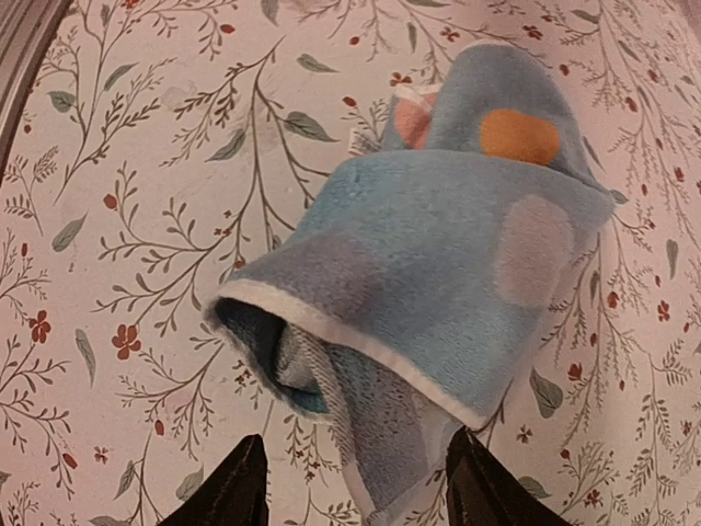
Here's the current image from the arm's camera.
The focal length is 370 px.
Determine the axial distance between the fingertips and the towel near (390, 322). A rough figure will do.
Approximately 4 cm
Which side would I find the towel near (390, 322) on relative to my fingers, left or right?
Right
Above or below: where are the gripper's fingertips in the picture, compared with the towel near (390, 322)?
Below
